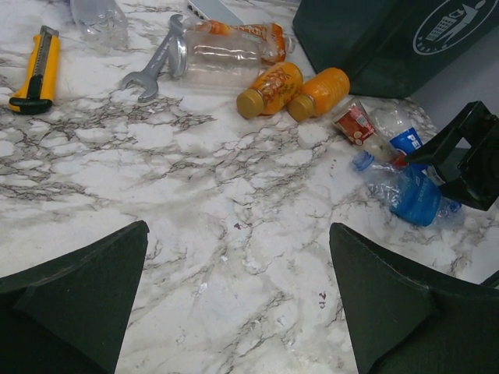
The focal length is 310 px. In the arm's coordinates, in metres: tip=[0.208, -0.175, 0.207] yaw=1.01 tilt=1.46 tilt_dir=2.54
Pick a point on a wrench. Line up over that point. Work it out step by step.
Wrench: pixel (146, 78)
Going straight down, the gripper lands at: (171, 310)
Offset right in the image ≈ -0.081 m
Offset up in the image ≈ 0.304 m
Image right, in the arm's axes = (cos(yaw), sin(yaw)) = (cos(1.01), sin(1.01)) = (0.532, 0.847)
Image up, in the arm's axes = (-sin(yaw), cos(yaw)) = (-0.847, 0.532)
Move = offset right * image right + offset up * image up = -0.081 * (0.532, 0.847) + 0.304 * (-0.847, 0.532) = (-0.301, 0.093) m
Target = tip + move = (0.208, -0.175) + (-0.301, 0.093) = (-0.093, -0.082) m
Length of the move = sqrt((-0.301)^2 + 0.093^2) = 0.315 m
Lined up before the move (within 0.02 m)? 0.315 >= 0.02, so no
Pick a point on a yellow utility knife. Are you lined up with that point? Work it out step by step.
Yellow utility knife: pixel (33, 99)
Going straight down, the gripper lands at: (171, 310)
Offset right in the image ≈ -0.186 m
Offset up in the image ≈ 0.206 m
Image right, in the arm's axes = (cos(yaw), sin(yaw)) = (cos(1.01), sin(1.01)) = (0.532, 0.847)
Image up, in the arm's axes = (-sin(yaw), cos(yaw)) = (-0.847, 0.532)
Move = offset right * image right + offset up * image up = -0.186 * (0.532, 0.847) + 0.206 * (-0.847, 0.532) = (-0.273, -0.048) m
Target = tip + move = (0.208, -0.175) + (-0.273, -0.048) = (-0.065, -0.223) m
Length of the move = sqrt((-0.273)^2 + (-0.048)^2) = 0.277 m
Lined up (within 0.02 m)? 0.277 >= 0.02, so no
